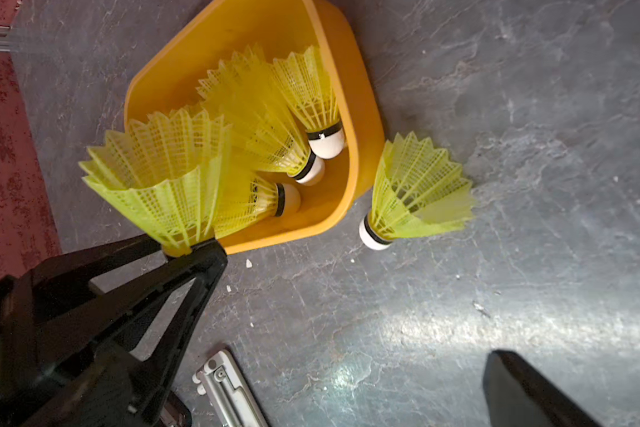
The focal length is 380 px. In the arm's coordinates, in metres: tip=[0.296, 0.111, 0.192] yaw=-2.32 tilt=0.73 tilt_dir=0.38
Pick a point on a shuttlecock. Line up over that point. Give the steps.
Shuttlecock: at (421, 194)
Going straight down, the gripper lands at: (489, 209)
Offset right in the image ≈ -0.030 m
Offset up in the image ≈ 0.012 m
Image right, in the arm's axes = (cos(yaw), sin(yaw)) = (cos(-2.32), sin(-2.32)) = (-0.681, -0.732)
Image up, in the arm's axes = (-sin(yaw), cos(yaw)) = (0.732, -0.681)
Move = offset right * image right + offset up * image up = -0.030 * (-0.681, -0.732) + 0.012 * (0.732, -0.681) = (0.029, 0.014) m
New position = tip + move = (0.296, 0.111) + (0.029, 0.014) = (0.325, 0.125) m
Length of the move = sqrt(0.029^2 + 0.014^2) = 0.032 m
Lined up before moving (within 0.02 m)? 0.032 >= 0.02, so no
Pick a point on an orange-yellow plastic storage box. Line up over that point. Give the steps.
Orange-yellow plastic storage box: at (265, 10)
Going straight down, the gripper lands at: (489, 209)
Offset right in the image ≈ -0.156 m
Offset up in the image ≈ 0.121 m
Image right, in the arm's axes = (cos(yaw), sin(yaw)) = (cos(-2.32), sin(-2.32)) = (-0.681, -0.732)
Image up, in the arm's axes = (-sin(yaw), cos(yaw)) = (0.732, -0.681)
Move = offset right * image right + offset up * image up = -0.156 * (-0.681, -0.732) + 0.121 * (0.732, -0.681) = (0.195, 0.032) m
New position = tip + move = (0.296, 0.111) + (0.195, 0.032) = (0.491, 0.143) m
Length of the move = sqrt(0.195^2 + 0.032^2) = 0.198 m
Lined up before moving (within 0.02 m)? 0.198 >= 0.02, so no
